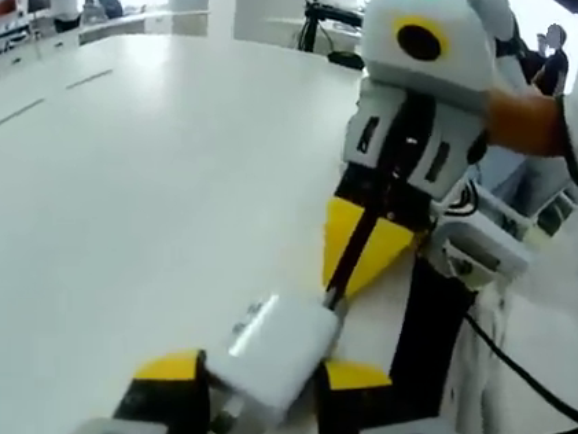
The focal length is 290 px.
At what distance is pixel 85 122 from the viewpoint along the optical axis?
275mm

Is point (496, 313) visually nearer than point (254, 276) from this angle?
No

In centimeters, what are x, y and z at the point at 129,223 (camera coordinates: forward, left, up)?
(17.5, 10.7, -0.4)

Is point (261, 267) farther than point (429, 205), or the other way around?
point (261, 267)

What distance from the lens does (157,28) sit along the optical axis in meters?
2.364

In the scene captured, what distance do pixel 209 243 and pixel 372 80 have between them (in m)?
0.146

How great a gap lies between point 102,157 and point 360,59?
65.0cm

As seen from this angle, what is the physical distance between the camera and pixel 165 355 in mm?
118

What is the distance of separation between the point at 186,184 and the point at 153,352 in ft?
0.436

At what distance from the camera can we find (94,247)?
0.154 metres

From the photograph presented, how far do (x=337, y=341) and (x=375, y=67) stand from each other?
0.497 ft

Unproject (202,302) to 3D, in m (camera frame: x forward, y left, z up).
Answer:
(0.144, 0.045, -0.046)

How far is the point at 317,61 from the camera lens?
63.6 centimetres

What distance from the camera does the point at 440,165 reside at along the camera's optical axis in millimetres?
140

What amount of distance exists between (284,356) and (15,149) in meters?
0.372

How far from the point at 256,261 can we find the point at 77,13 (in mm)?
3731

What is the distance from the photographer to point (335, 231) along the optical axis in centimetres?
15.5

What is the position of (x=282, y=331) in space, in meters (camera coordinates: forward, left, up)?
(0.109, 0.002, -0.046)

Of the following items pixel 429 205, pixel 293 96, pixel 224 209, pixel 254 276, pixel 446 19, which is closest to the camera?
pixel 446 19

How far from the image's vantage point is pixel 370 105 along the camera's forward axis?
0.166 meters

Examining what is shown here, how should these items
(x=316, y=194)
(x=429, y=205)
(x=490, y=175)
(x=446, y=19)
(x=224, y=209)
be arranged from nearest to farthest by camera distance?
1. (x=446, y=19)
2. (x=429, y=205)
3. (x=224, y=209)
4. (x=316, y=194)
5. (x=490, y=175)

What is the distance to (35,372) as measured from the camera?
0.087 m
